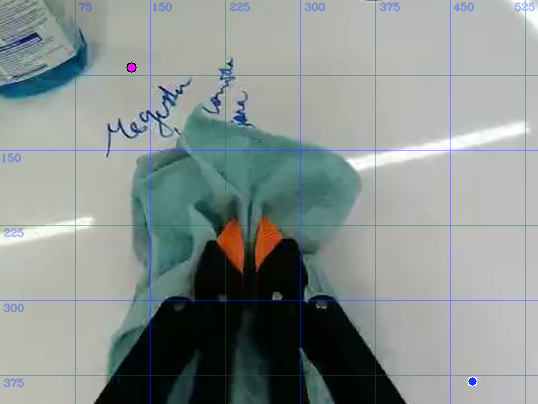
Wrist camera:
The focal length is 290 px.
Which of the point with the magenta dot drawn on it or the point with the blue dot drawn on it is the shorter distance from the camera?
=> the point with the blue dot drawn on it
